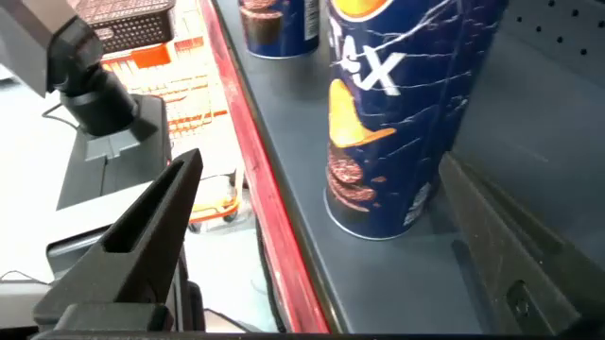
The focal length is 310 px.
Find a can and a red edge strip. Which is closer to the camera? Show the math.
Can: pixel (280, 22), depth ≈ 26.2 cm
Red edge strip: pixel (290, 274), depth ≈ 20.1 cm
Compare the depths: 20.1 < 26.2
Answer: red edge strip
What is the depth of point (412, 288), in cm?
18.3
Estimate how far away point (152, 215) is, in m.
0.090
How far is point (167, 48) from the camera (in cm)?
67.0
